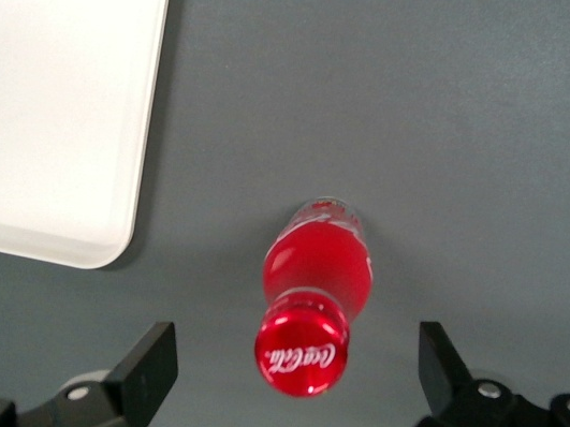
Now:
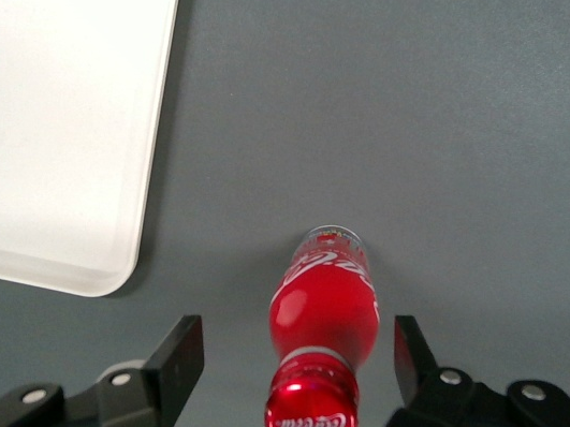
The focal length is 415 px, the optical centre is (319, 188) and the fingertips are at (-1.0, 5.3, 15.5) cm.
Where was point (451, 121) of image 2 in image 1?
[446, 92]
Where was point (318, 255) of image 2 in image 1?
[311, 216]
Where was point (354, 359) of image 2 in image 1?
[347, 306]
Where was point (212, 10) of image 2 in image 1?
out of view
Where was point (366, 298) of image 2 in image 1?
[359, 254]
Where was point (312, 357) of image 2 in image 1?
[303, 294]
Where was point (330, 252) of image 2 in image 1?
[323, 213]
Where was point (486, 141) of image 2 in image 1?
[481, 112]
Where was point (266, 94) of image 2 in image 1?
[262, 66]
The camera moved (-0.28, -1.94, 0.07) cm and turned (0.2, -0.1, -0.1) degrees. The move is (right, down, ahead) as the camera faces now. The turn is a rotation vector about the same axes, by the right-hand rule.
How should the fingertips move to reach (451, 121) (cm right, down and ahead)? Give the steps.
Same point in image 1: (446, 92)
Lens distortion: small
With the camera's turn undone = (446, 92) rotated by (-0.2, 0.1, 0.1) degrees = (447, 94)
Parallax in y = 94 − 121 = -27 px
Pixels from centre = 94 − 188 = -94 px
Depth = (focal length × move down − pixels from centre × move ahead) ÷ parallax = (415 × (-1.94) − (-94) × 0.07) ÷ (-27) = (-805.1 − (-6.58)) ÷ (-27) = -798.52 ÷ (-27) = 29.6 cm
Right of the camera = (x − centre x) × depth ÷ focal length = (451 − 319) × 29.6 ÷ 415 = 9.4 cm
Down from the camera = (y − centre y) × depth ÷ focal length = (121 − 188) × 29.6 ÷ 415 = -4.8 cm
Offset = (right, down, depth) − fingertips = (9.4, -4.8, 29.6) − (-1.0, 5.3, 15.5) = (10.4, -10.1, 14.1) cm
Between the fingers? no
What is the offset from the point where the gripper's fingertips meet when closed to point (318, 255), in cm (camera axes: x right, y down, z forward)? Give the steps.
Same point in image 1: (311, 216)
Lens distortion: small
With the camera's turn undone = (311, 216) rotated by (-0.2, 0.1, 0.1) degrees = (312, 217)
Parallax in y = 217 − 255 = -38 px
Pixels from centre = 217 − 188 = 29 px
Depth = (focal length × move down − pixels from centre × move ahead) ÷ parallax = (415 × (-1.94) − 29 × 0.07) ÷ (-38) = (-805.1 − 2.03) ÷ (-38) = -807.13 ÷ (-38) = 21.2 cm
Right of the camera = (x − centre x) × depth ÷ focal length = (318 − 319) × 21.2 ÷ 415 = -0.1 cm
Down from the camera = (y − centre y) × depth ÷ focal length = (255 − 188) × 21.2 ÷ 415 = 3.4 cm
Offset = (right, down, depth) − fingertips = (-0.1, 3.4, 21.2) − (-1.0, 5.3, 15.5) = (0.9, -1.9, 5.7) cm
Between the fingers? no
